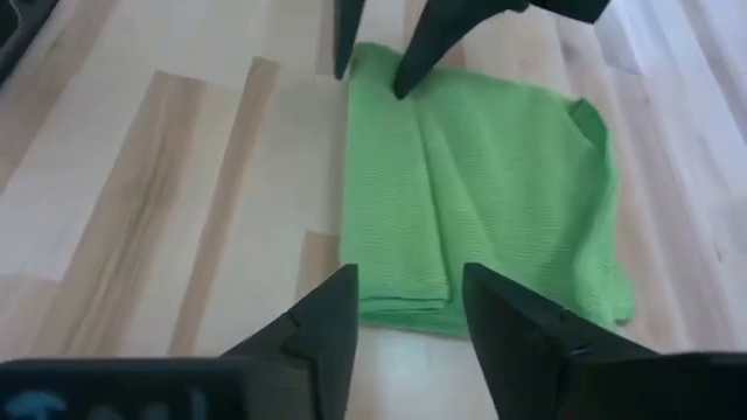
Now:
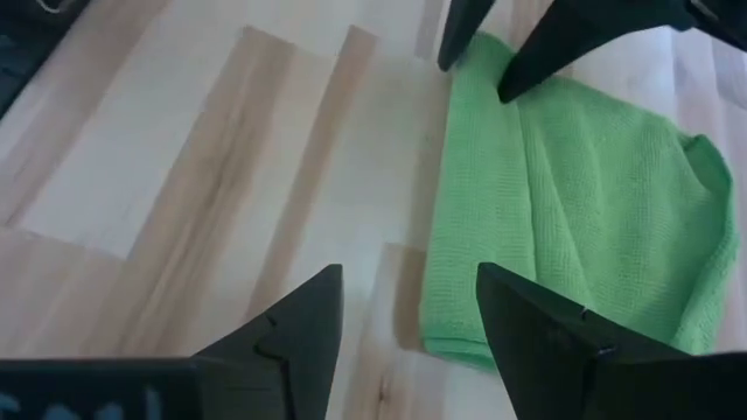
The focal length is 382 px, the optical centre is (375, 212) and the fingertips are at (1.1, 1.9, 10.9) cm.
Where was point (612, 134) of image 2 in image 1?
[500, 109]
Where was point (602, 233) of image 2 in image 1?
[502, 194]
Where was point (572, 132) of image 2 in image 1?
[463, 112]
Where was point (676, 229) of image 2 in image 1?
[569, 178]
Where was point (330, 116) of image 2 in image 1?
[243, 135]
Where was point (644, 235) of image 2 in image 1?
[541, 188]
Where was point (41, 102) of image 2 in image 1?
out of view
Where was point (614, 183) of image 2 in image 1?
[508, 150]
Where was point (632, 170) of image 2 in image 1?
[523, 137]
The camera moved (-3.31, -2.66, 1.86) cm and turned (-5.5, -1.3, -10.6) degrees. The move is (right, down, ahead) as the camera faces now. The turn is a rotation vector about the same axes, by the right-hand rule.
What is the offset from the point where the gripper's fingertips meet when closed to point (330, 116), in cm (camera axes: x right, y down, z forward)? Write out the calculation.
In image 1: (243, 135)
Lens distortion: small
With the camera's turn undone = (243, 135) rotated by (5.5, 1.3, 10.6) degrees = (269, 74)
Disparity in x = 269 − 330 = -61 px
Pixels from centre = 269 − 375 = -106 px
Depth = (focal length × move right − pixels from centre × move ahead) / disparity = (382 × (-3.31) − (-106) × 1.86) / (-61) = (-1264.42 − (-197.16)) / (-61) = -1067.26 / (-61) = 17.5 cm
Right of the camera = (x − centre x) × depth / focal length = (330 − 375) × 17.5 / 382 = -2.1 cm
Down from the camera = (y − centre y) × depth / focal length = (116 − 212) × 17.5 / 382 = -4.4 cm
From the fingertips = (right, down, depth) − fingertips = (-2.1, -4.4, 17.5) − (1.1, 1.9, 10.9) = (-3.2, -6.3, 6.6) cm
Between the fingers? no
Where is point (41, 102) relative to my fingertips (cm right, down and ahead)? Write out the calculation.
In image 1: out of view, so can't triangulate
Estimated depth ≈ 13.7 cm
Right of the camera ≈ -12.2 cm
Down from the camera ≈ -4.0 cm
From the fingertips = (right, down, depth) − fingertips = (-12.2, -4.0, 13.7) − (1.1, 1.9, 10.9) = (-13.3, -5.9, 2.8) cm
Between the fingers? no
